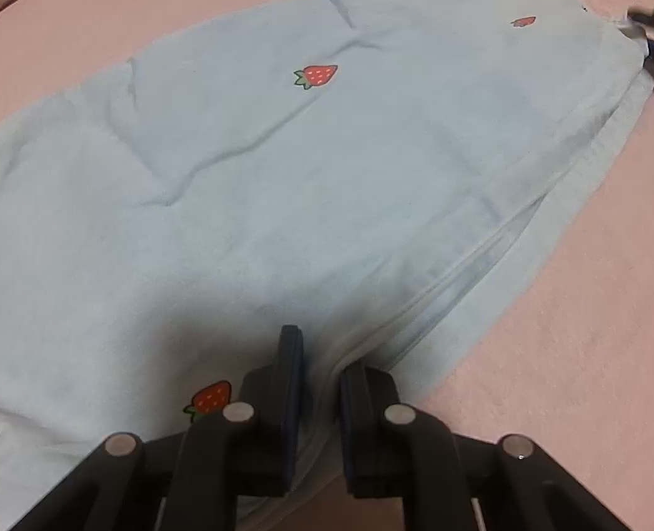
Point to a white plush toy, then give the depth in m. not in frame
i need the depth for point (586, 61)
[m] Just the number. 0.181
